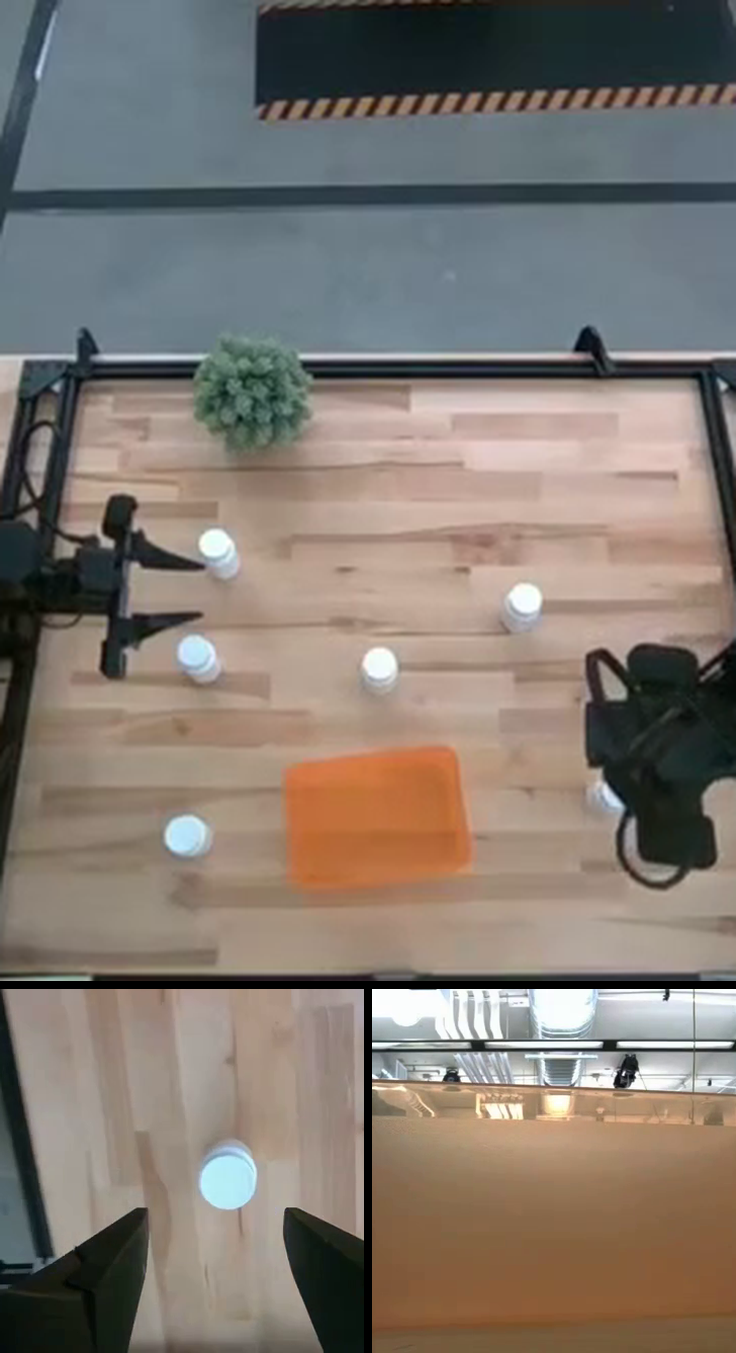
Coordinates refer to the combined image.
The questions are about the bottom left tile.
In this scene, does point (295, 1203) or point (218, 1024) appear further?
point (295, 1203)

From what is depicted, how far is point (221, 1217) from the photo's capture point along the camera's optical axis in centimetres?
30.1

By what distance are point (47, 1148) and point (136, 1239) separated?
250 mm

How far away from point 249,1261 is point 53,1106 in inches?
8.96

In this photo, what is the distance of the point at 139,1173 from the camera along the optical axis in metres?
0.303

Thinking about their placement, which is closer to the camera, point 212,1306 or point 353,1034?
point 353,1034

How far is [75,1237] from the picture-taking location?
0.326 m

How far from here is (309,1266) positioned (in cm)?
8.6

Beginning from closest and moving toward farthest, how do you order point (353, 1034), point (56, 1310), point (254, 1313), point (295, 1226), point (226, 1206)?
point (56, 1310)
point (295, 1226)
point (226, 1206)
point (353, 1034)
point (254, 1313)

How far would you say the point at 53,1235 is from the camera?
1.079 ft

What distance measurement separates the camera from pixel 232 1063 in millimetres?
266

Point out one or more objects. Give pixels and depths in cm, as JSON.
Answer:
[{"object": "small white round-capped pill bottle", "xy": [227, 1179], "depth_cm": 21.1}]

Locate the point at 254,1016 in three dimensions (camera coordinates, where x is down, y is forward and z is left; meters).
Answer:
(-0.121, 0.255, -0.057)

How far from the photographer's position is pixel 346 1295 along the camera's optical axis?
0.069m

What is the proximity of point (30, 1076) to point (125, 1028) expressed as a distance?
96mm

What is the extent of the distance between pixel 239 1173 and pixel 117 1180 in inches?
5.39

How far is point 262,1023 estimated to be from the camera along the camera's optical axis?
0.255m

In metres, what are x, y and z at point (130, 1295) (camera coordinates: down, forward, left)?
(0.033, 0.087, 0.013)
